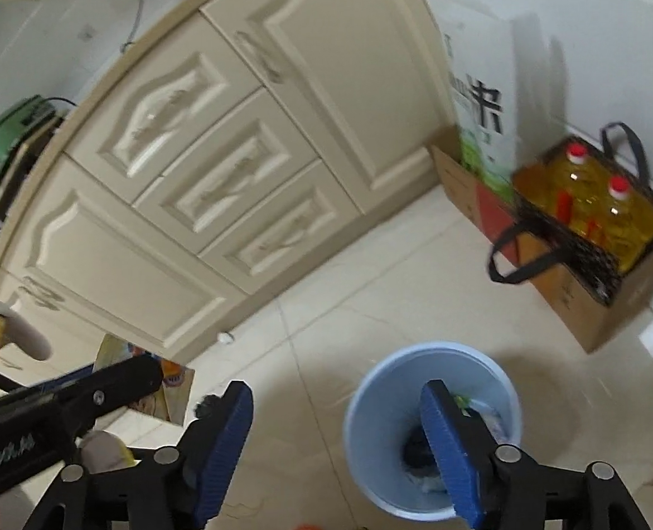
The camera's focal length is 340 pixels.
**Which is at less depth: the spot at pixel <149, 443> or the spot at pixel <285, 205>?**
The spot at pixel <285, 205> is closer to the camera.

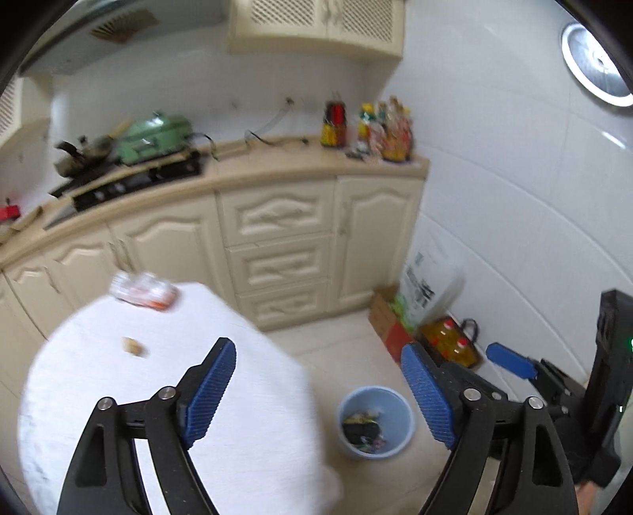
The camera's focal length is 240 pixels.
**Which is at less depth: the spot at pixel <225, 307> or the spot at pixel <464, 277>?**
The spot at pixel <225, 307> is closer to the camera.

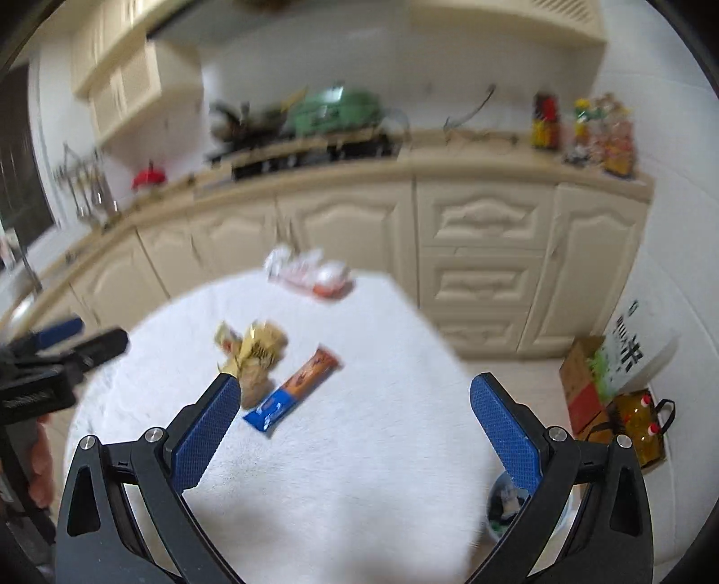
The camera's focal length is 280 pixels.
**Which is at less depth: the spot at pixel <565, 152> or the spot at pixel <228, 84>?**
The spot at pixel <565, 152> is closer to the camera.

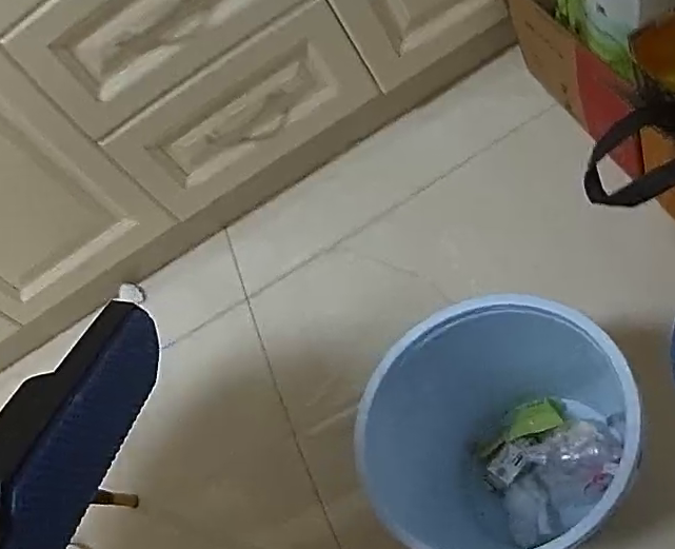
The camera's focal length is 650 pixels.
**Which is at less depth: the spot at pixel <487, 72> or the spot at pixel <101, 379>?**
The spot at pixel <101, 379> is closer to the camera.

